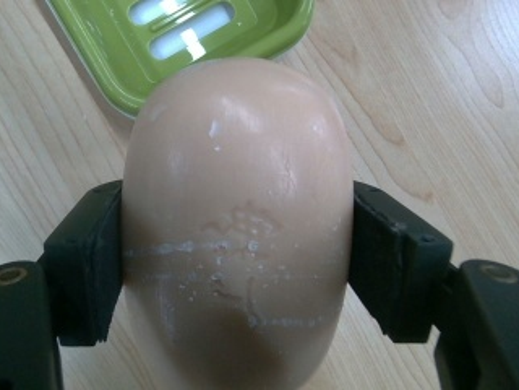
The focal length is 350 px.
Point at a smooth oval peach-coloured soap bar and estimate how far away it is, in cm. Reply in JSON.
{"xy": [237, 195], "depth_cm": 7.4}
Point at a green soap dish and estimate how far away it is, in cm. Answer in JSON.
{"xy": [137, 38], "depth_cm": 16.3}
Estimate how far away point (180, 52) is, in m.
0.165
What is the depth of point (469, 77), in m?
0.180
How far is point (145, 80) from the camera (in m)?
0.162
